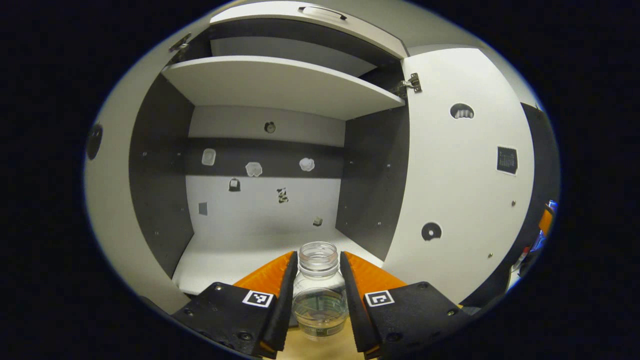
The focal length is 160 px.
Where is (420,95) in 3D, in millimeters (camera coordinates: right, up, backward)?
(206, 202, -229)

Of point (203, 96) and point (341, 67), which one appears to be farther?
point (341, 67)

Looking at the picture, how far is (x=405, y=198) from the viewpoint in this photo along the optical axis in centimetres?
28.2

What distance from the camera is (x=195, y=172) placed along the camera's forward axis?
33.7 centimetres

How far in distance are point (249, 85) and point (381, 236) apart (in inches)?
18.65

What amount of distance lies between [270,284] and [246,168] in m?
0.370

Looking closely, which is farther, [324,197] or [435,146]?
[324,197]

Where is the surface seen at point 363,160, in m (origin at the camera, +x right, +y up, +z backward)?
(0.119, 0.068, -0.418)

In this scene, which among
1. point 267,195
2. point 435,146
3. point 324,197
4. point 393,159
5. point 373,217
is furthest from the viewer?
point 324,197

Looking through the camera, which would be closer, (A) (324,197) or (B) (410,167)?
(B) (410,167)

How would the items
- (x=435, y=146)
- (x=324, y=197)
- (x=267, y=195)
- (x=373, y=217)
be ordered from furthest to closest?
(x=324, y=197)
(x=267, y=195)
(x=373, y=217)
(x=435, y=146)

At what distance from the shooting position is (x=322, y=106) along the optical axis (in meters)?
0.376

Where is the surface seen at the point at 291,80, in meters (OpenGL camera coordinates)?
(-0.051, 0.212, -0.234)

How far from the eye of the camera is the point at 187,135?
0.981 feet

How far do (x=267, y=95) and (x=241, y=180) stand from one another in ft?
0.837

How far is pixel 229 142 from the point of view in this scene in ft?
1.187

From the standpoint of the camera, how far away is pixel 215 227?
15.00 inches

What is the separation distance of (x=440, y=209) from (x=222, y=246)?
19.46 inches

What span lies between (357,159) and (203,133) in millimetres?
438

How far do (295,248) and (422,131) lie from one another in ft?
1.405

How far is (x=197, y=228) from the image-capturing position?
0.354 meters

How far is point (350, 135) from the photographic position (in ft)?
1.536

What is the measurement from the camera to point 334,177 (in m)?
0.500
